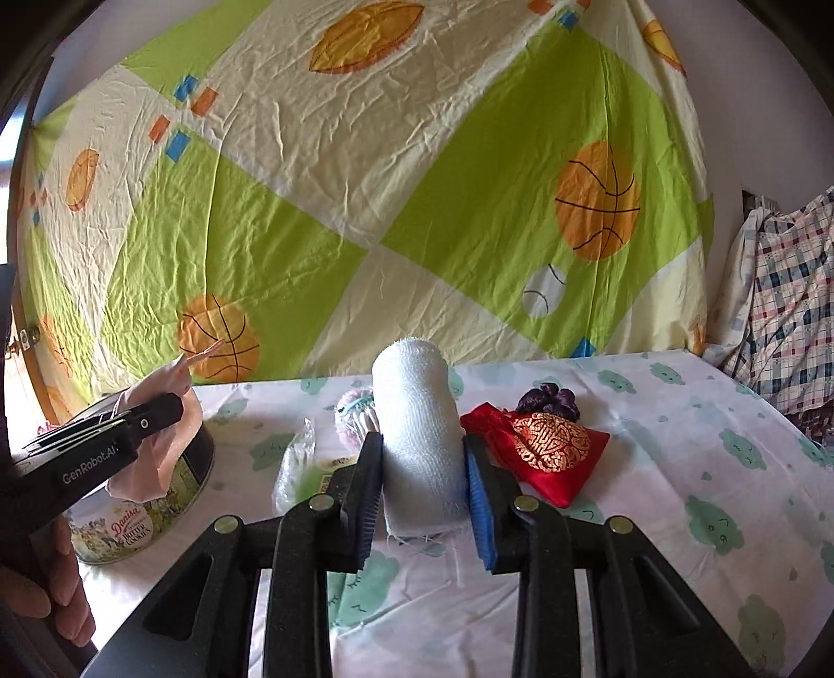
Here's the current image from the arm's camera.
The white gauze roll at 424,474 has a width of 29 mm.
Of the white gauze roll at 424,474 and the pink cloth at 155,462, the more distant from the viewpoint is the pink cloth.
